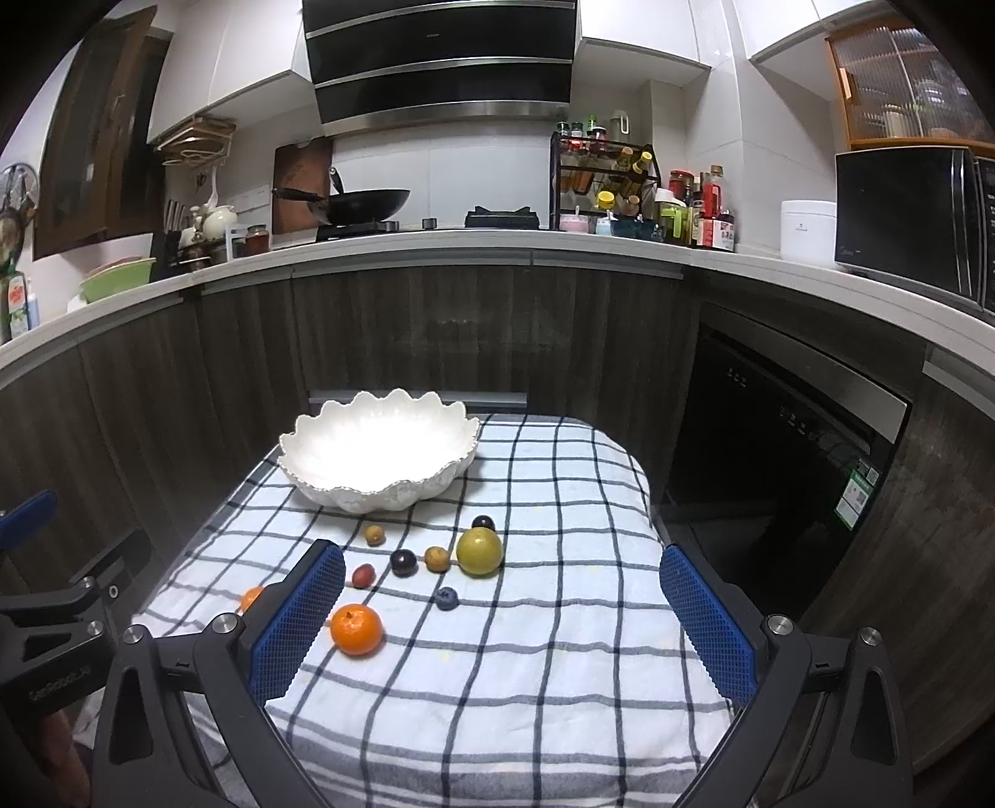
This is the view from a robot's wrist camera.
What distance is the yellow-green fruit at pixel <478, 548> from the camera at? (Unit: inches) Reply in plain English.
The camera sees the yellow-green fruit at pixel <478, 548> at a depth of 14.2 inches.
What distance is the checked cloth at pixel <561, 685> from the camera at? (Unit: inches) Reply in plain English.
The camera sees the checked cloth at pixel <561, 685> at a depth of 9.9 inches.
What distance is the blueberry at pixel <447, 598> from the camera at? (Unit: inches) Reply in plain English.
The camera sees the blueberry at pixel <447, 598> at a depth of 12.9 inches.
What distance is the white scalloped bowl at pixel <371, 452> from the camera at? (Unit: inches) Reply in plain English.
The camera sees the white scalloped bowl at pixel <371, 452> at a depth of 22.5 inches.
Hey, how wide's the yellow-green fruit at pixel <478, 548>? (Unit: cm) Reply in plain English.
The span of the yellow-green fruit at pixel <478, 548> from edge to edge is 4.6 centimetres.
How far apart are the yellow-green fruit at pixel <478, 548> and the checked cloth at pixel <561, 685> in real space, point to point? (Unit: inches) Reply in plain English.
The 3D distance between the yellow-green fruit at pixel <478, 548> and the checked cloth at pixel <561, 685> comes to 6.1 inches.
